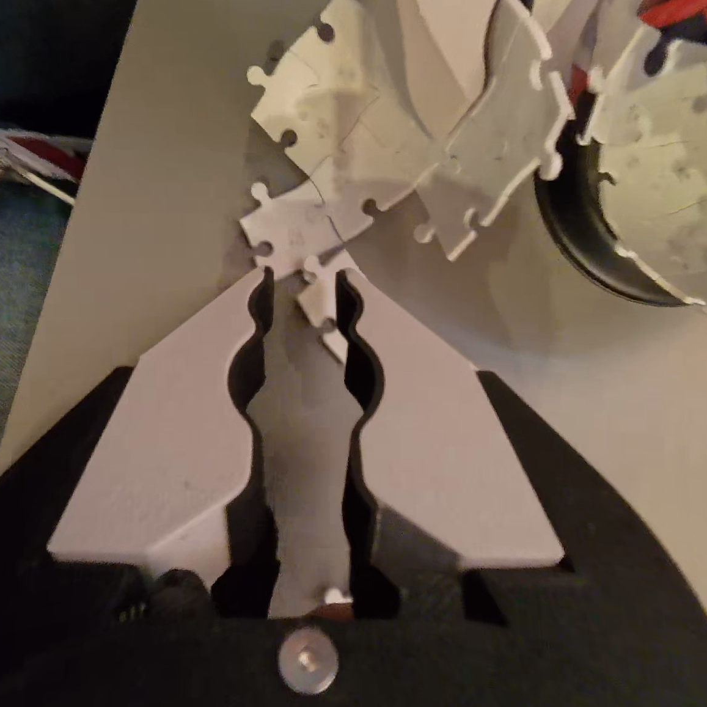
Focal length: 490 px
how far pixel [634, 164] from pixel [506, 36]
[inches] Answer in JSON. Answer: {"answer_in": 1.7}
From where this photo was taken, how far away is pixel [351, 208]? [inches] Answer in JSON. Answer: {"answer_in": 6.6}
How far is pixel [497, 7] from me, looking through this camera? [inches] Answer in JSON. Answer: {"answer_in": 4.3}
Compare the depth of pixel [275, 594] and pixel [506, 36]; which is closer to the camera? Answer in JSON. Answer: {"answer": "pixel [506, 36]"}
